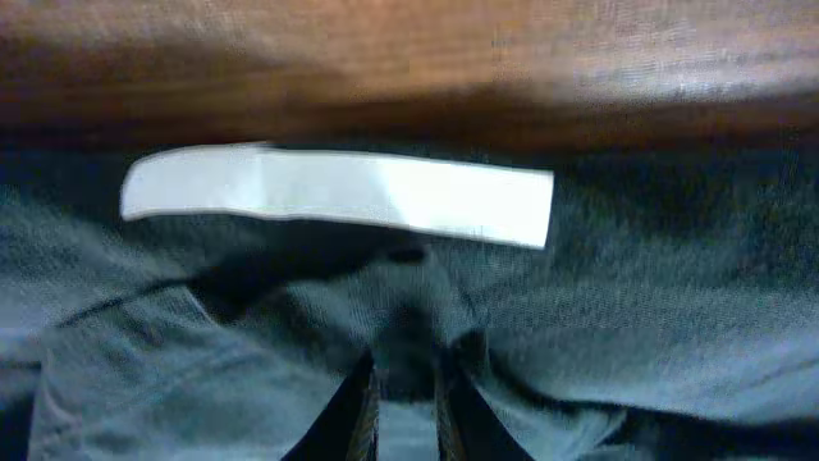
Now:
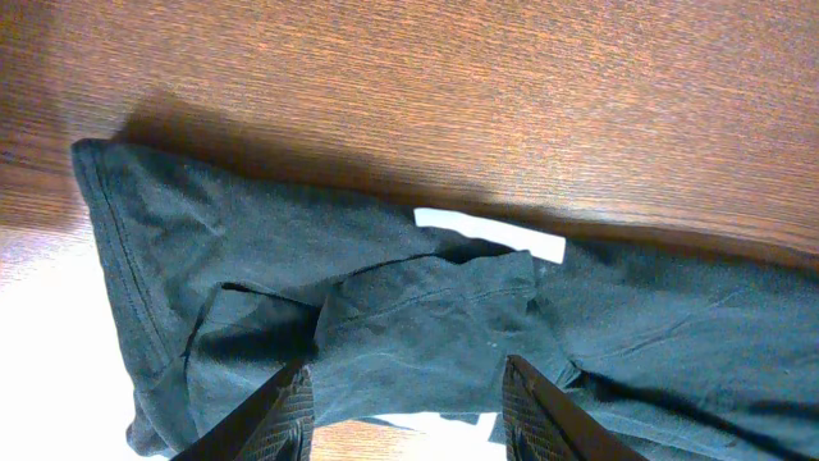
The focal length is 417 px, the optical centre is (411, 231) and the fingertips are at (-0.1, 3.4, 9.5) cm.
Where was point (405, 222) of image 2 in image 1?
[89, 216]
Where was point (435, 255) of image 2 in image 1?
[185, 283]
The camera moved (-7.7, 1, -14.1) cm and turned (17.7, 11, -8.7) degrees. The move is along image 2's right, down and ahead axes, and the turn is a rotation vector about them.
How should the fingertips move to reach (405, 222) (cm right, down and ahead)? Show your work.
Same point in image 1: (89, 216)
Lens distortion: small
With the camera's turn undone = (89, 216) rotated by (-17.7, -11, 8.7) degrees = (-75, 290)
Parallax in x = -75 - 405 = -480 px
Pixels from centre = -75 - 411 = -486 px
Depth = (focal length * move right - pixels from centre * move ahead) / parallax = (417 * (-7.7) - (-486) * (-14.1)) / (-480) = (-3210.9 - 6852.6) / (-480) = -10063.5 / (-480) = 21.0 cm
Right of the camera = (x - centre x) * depth / focal length = (405 - 411) * 21.0 / 417 = -0.3 cm
Down from the camera = (y - centre y) * depth / focal length = (222 - 231) * 21.0 / 417 = -0.5 cm
From the fingertips = (right, down, depth) - fingertips = (-0.3, -0.5, 21.0) - (-0.1, 3.4, 9.5) = (-0.2, -3.9, 11.5) cm
Would the fingertips close on that exact spot? no
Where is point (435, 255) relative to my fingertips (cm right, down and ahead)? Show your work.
Same point in image 1: (185, 283)
Lens distortion: small
With the camera's turn undone = (185, 283) rotated by (-17.7, -11, 8.7) degrees = (23, 390)
Parallax in x = 23 - 435 = -412 px
Pixels from centre = 23 - 411 = -388 px
Depth = (focal length * move right - pixels from centre * move ahead) / parallax = (417 * (-7.7) - (-388) * (-14.1)) / (-412) = (-3210.9 - 5470.8) / (-412) = -8681.7 / (-412) = 21.1 cm
Right of the camera = (x - centre x) * depth / focal length = (435 - 411) * 21.1 / 417 = 1.2 cm
Down from the camera = (y - centre y) * depth / focal length = (255 - 231) * 21.1 / 417 = 1.2 cm
From the fingertips = (right, down, depth) - fingertips = (1.2, 1.2, 21.1) - (-0.1, 3.4, 9.5) = (1.3, -2.2, 11.6) cm
Would the fingertips close on that exact spot? no
